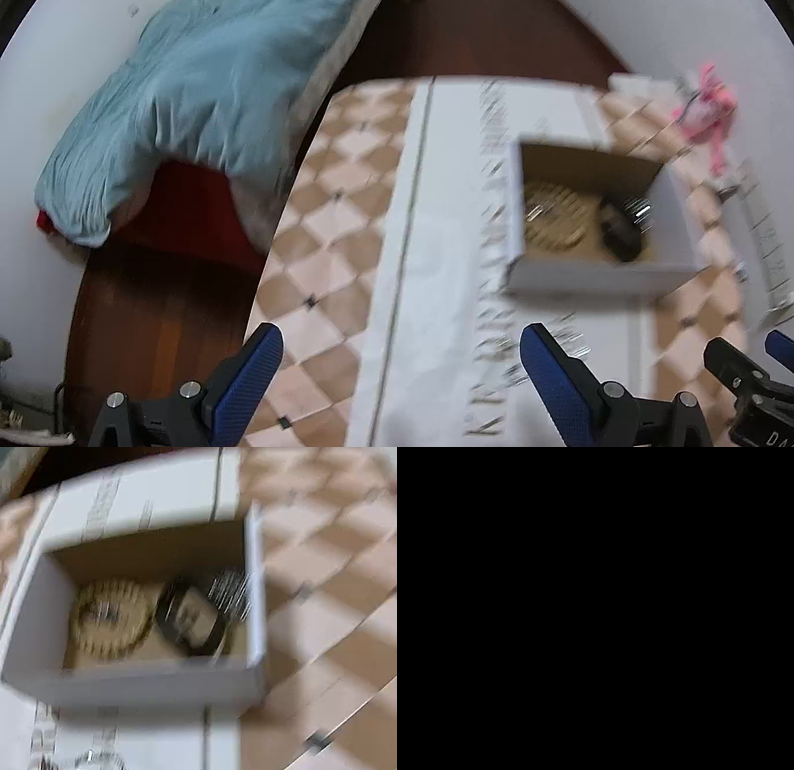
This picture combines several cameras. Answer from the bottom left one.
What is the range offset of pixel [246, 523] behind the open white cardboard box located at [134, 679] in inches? Approximately 1.9 inches.
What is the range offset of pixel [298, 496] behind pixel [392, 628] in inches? Approximately 4.0 inches.
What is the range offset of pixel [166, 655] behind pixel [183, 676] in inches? Approximately 3.0 inches.
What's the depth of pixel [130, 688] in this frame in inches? Approximately 8.7 inches.
